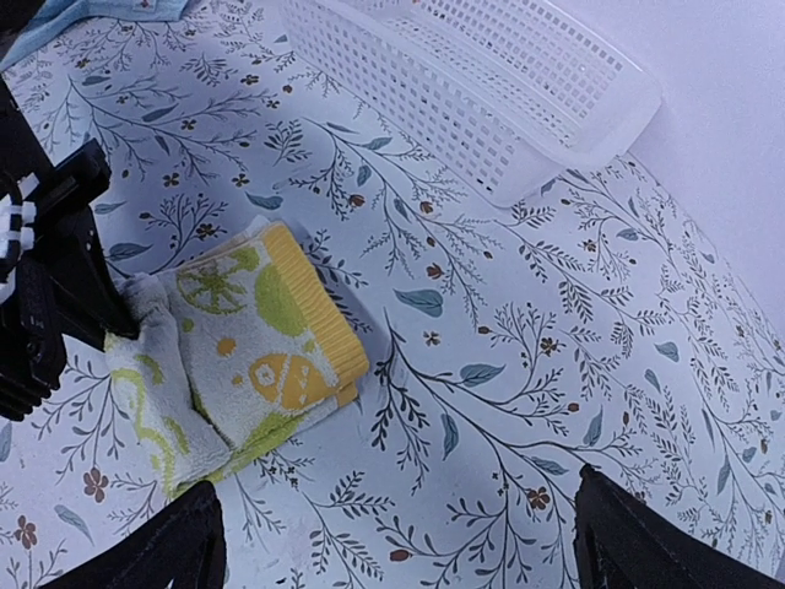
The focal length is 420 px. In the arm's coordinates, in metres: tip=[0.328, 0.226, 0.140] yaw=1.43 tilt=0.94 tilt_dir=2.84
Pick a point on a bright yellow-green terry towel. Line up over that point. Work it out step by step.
Bright yellow-green terry towel: at (243, 356)
Where the gripper would land: (345, 499)
Gap right in the image ≈ -0.059 m
Gap up in the image ≈ 0.071 m
Image right, in the arm's axes = (cos(yaw), sin(yaw)) = (cos(1.43), sin(1.43)) = (0.140, 0.990)
Image up, in the arm's axes = (-sin(yaw), cos(yaw)) = (-0.990, 0.140)
Move = gap right × image right + gap up × image up = -0.059 × (0.140, 0.990) + 0.071 × (-0.990, 0.140) = (-0.079, -0.048) m
Target = tip + move = (0.328, 0.226) + (-0.079, -0.048) = (0.249, 0.178) m
Length of the move = √((-0.079)² + (-0.048)²) = 0.092 m
Lined up to begin with (within 0.02 m)? 0.092 ≥ 0.02, so no
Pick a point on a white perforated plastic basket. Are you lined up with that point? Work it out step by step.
White perforated plastic basket: at (505, 86)
Where the gripper would land: (345, 499)
Gap right in the image ≈ 0.157 m
Gap up in the image ≈ 0.394 m
Image right, in the arm's axes = (cos(yaw), sin(yaw)) = (cos(1.43), sin(1.43)) = (0.140, 0.990)
Image up, in the arm's axes = (-sin(yaw), cos(yaw)) = (-0.990, 0.140)
Move = gap right × image right + gap up × image up = 0.157 × (0.140, 0.990) + 0.394 × (-0.990, 0.140) = (-0.368, 0.211) m
Target = tip + move = (0.328, 0.226) + (-0.368, 0.211) = (-0.040, 0.437) m
Length of the move = √((-0.368)² + 0.211²) = 0.424 m
Lined up (within 0.02 m)? 0.424 ≥ 0.02, so no
